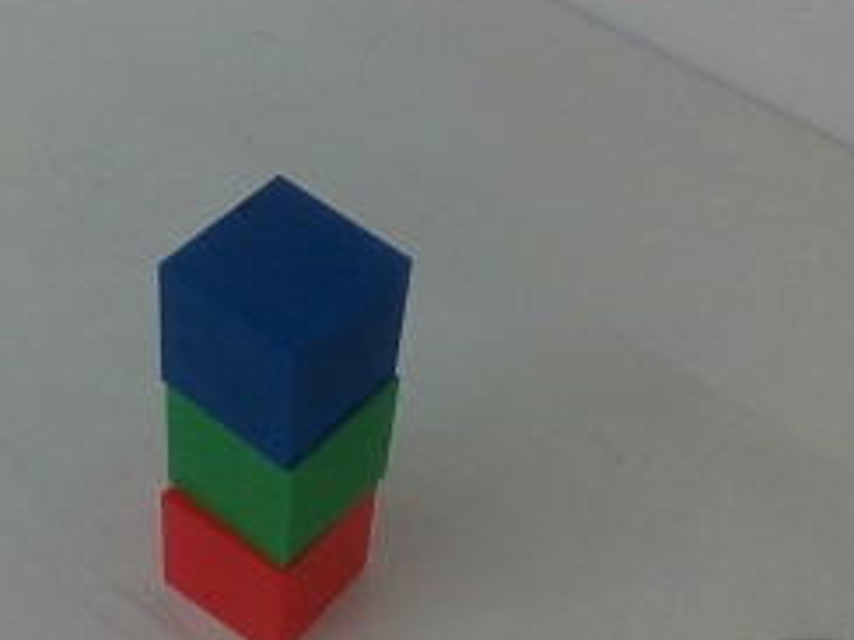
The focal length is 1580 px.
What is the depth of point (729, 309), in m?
0.62
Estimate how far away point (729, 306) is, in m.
0.62
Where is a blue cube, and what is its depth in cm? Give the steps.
Position in the image: (285, 285)
Edges: (211, 412), (349, 222)
Size in pixels = √((349 − 211)² + (412 − 222)²) = 235 px
Physical size ≈ 6.6 cm
Depth = focal length × physical size / size in pixels = 1580 × 6.6 / 235 = 44.4 cm
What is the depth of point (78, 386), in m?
0.59
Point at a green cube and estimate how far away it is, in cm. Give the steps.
Position in the image: (278, 501)
Edges: (173, 479), (383, 470)
Size in pixels = √((383 − 173)² + (479 − 470)²) = 210 px
Physical size ≈ 6.5 cm
Depth = focal length × physical size / size in pixels = 1580 × 6.5 / 210 = 48.9 cm
